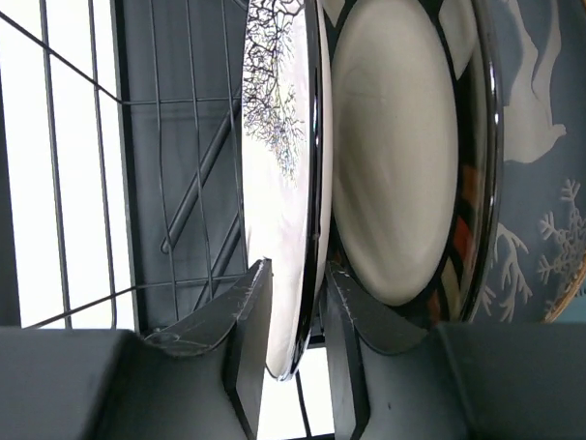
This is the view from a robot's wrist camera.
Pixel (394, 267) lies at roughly 19 centimeters from the camera.
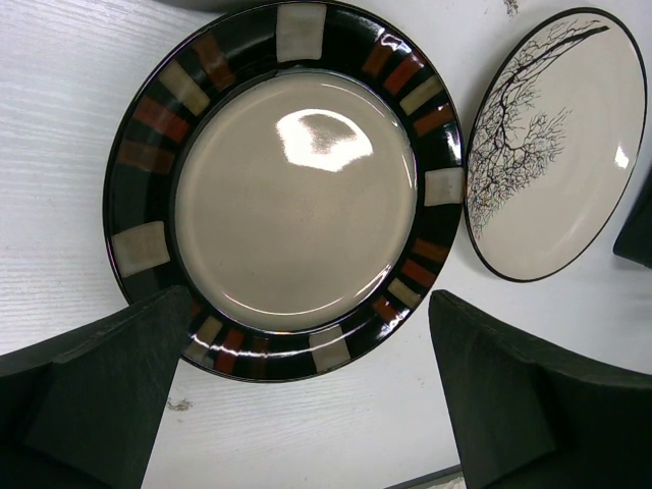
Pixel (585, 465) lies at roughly 6 centimeters from the camera.
